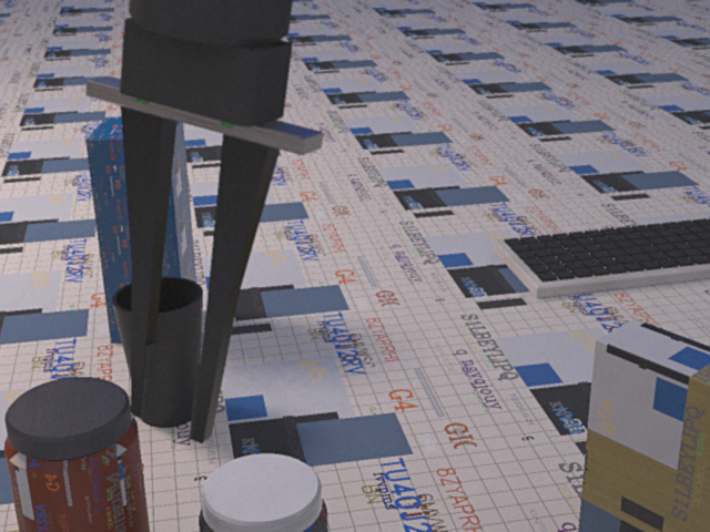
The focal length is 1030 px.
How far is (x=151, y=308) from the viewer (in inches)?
14.96

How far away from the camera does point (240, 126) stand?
33.7 cm

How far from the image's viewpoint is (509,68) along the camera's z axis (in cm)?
195.7

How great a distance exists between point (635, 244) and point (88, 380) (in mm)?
707

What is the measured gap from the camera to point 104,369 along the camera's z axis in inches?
36.28

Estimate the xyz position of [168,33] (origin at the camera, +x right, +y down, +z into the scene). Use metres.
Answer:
(-0.058, -0.072, 0.318)

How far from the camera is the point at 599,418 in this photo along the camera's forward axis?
622mm

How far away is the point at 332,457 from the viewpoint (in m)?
0.79

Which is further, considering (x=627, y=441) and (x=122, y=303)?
(x=122, y=303)

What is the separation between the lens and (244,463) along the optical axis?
1.985 feet

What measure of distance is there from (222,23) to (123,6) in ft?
8.16

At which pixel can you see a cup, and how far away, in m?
(173, 347), 0.798 m

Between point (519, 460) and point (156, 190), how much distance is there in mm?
499

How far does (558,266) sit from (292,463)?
54.2 centimetres

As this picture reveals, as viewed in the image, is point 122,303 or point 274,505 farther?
point 122,303

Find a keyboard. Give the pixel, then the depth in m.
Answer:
[629, 255], 1.102 m

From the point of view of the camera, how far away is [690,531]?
596 mm

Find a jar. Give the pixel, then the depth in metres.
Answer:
(75, 459), 0.553 metres

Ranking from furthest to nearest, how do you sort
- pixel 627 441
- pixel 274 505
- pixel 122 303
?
pixel 122 303
pixel 627 441
pixel 274 505

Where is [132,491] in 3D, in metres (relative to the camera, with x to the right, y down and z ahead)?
(-0.126, 0.128, 0.582)
